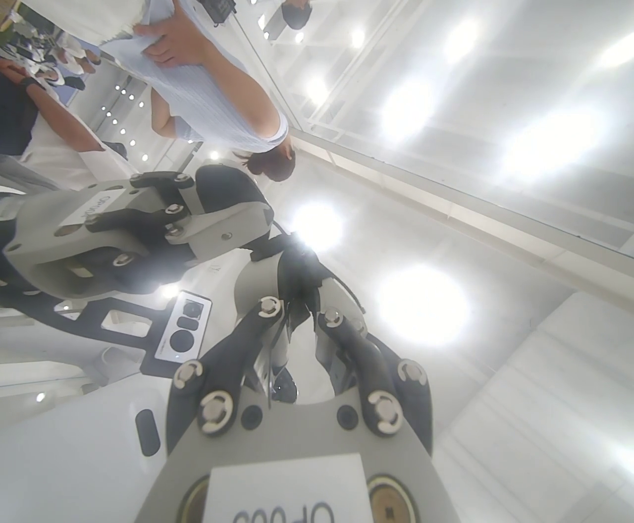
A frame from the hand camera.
Guess how far the surface at (342, 26) is from the lens.
[A] 3.30 m [B] 4.91 m
Answer:
[B] 4.91 m
Check whether the distance from the camera to the surface at (134, 105) is below 10 m.
[A] No [B] Yes
Answer:
[B] Yes
Find the distance between the surface at (431, 152) and the camera.
[A] 4.45 m [B] 6.31 m [C] 3.13 m [D] 2.21 m
Answer:
[A] 4.45 m
What's the depth of the surface at (423, 213) in this frame?
[A] 2.88 m [B] 4.81 m
Answer:
[B] 4.81 m
Say how far the surface at (427, 276) is from the surface at (525, 350).
[A] 4.15 m [B] 1.98 m
Answer:
[B] 1.98 m
I want to know how far the surface at (425, 356) is from the camera.
[A] 7.68 m [B] 4.56 m
Answer:
[B] 4.56 m
